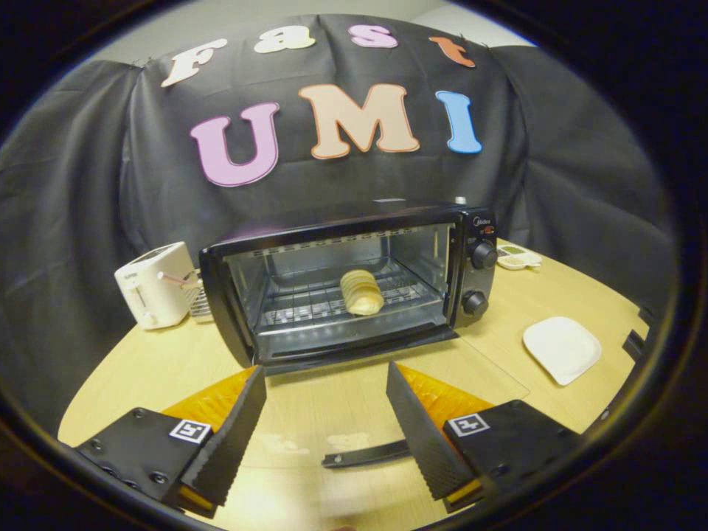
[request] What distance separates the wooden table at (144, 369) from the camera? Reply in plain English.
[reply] The camera is 25 centimetres from the wooden table at (144, 369).
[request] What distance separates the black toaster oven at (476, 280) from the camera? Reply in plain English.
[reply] The camera is 28 centimetres from the black toaster oven at (476, 280).
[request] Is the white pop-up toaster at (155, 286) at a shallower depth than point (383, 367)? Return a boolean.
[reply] False
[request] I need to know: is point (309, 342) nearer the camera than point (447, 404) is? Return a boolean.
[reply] False
